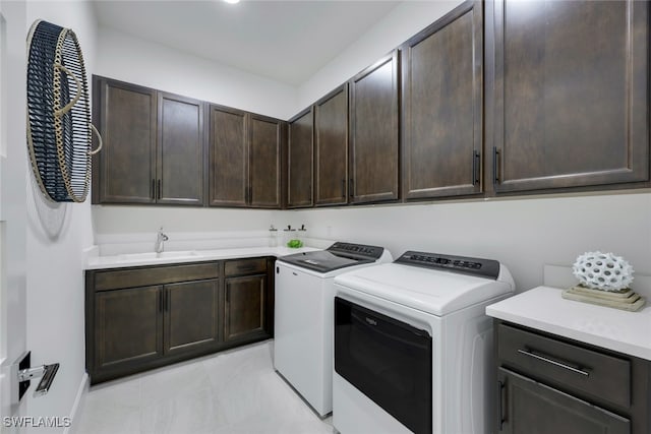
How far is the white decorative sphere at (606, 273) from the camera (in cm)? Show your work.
Edge pixels: (572, 268), (633, 275)
Physical span ≈ 25.2 cm
Span in pixels = √((633 - 572)² + (275 - 268)²) = 61 px
Focal length ≈ 280 px
Distance from the camera = focal length × physical span / span in pixels = 280 × 25.2 / 61 = 115.7 cm
